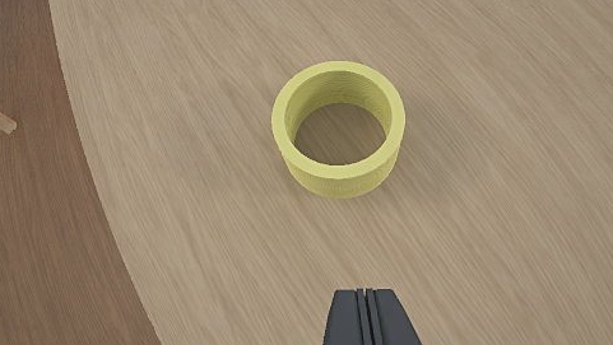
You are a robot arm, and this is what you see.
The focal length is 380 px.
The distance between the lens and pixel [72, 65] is 38 centimetres.
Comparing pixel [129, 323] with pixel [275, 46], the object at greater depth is pixel [129, 323].
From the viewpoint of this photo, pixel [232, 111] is 33 centimetres away.
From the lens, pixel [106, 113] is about 35 centimetres away.
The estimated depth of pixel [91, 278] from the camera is 127 centimetres.
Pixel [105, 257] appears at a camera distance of 129 centimetres.
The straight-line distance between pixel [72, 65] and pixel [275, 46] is 26 centimetres.
